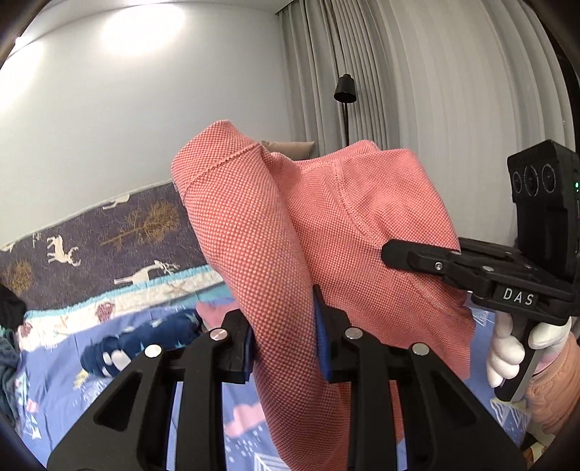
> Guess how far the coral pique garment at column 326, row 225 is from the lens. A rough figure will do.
About 14 centimeters
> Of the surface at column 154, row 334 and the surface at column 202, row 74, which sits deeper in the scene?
The surface at column 202, row 74
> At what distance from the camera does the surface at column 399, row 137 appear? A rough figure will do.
About 103 centimeters
